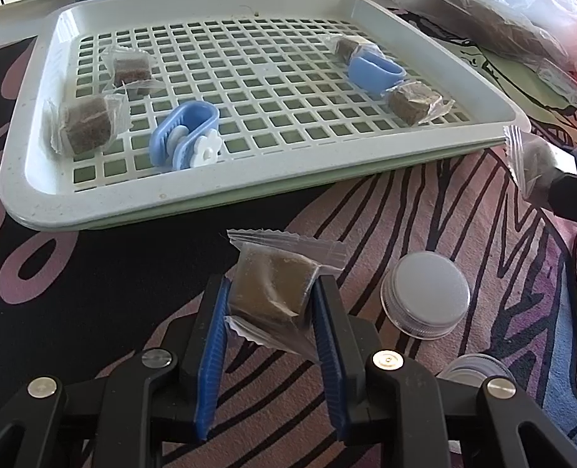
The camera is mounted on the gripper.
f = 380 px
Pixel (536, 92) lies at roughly 34.8 centimetres from the camera.
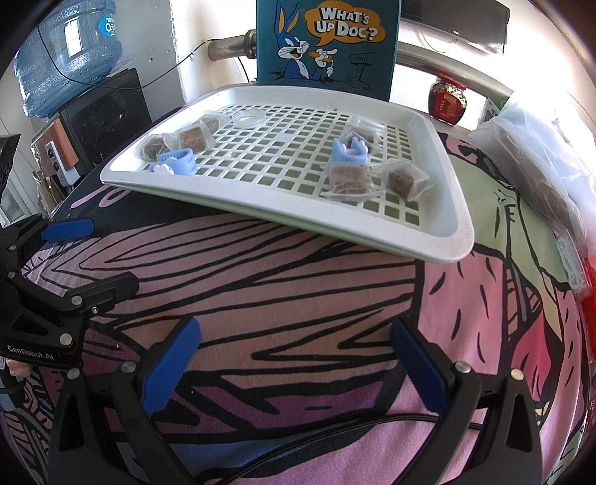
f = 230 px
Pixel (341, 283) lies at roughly 12.8 centimetres from the camera.
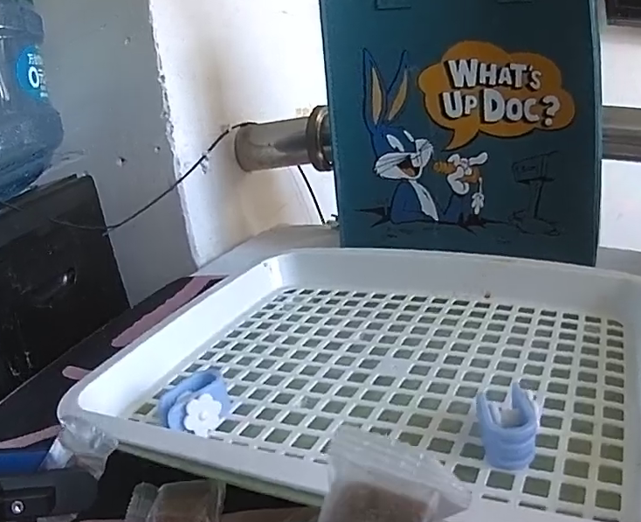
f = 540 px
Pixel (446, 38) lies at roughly 46.5 centimetres from the camera.
